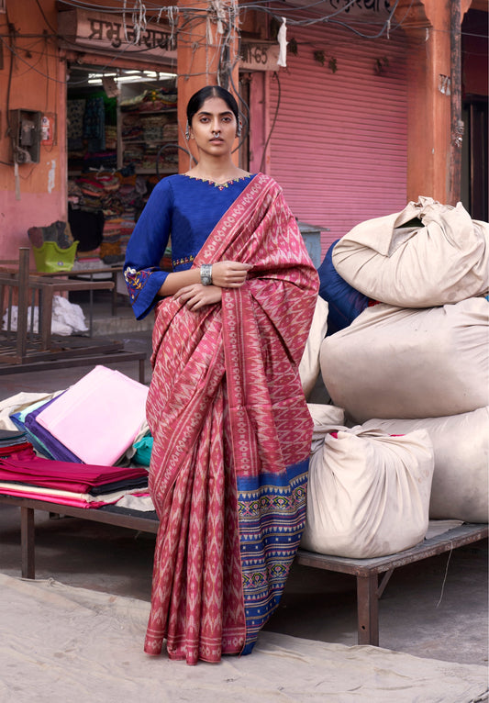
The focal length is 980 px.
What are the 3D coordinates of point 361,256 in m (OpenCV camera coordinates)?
(0.50, -0.40, 4.18)

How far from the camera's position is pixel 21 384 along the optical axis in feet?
26.1

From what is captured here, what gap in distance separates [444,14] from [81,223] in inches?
185

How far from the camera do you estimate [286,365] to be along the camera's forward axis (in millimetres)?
3119

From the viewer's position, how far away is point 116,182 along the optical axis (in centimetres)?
1193

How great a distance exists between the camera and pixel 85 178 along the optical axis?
38.8 ft

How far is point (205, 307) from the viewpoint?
3.06 meters

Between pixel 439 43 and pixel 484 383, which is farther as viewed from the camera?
pixel 439 43

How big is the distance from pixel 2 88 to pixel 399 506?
7310mm

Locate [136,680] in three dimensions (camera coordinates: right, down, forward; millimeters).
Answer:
(-305, 925, 2762)

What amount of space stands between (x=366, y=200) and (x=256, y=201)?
10797mm

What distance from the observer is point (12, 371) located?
5340 millimetres

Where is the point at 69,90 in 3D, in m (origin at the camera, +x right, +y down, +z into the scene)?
(-2.12, -3.16, 11.87)

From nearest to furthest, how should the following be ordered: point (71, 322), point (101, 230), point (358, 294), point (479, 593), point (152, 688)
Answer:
point (152, 688)
point (479, 593)
point (358, 294)
point (71, 322)
point (101, 230)

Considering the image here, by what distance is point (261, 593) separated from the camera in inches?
118

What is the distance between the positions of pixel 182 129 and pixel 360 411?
16.3ft

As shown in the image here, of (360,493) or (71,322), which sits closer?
(360,493)

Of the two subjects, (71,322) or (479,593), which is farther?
(71,322)

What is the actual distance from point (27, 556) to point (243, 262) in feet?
4.86

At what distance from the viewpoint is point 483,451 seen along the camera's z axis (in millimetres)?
3570

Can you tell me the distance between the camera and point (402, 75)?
14.1m

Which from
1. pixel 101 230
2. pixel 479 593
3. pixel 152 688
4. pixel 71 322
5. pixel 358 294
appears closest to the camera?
pixel 152 688

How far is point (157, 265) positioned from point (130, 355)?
8.50 ft
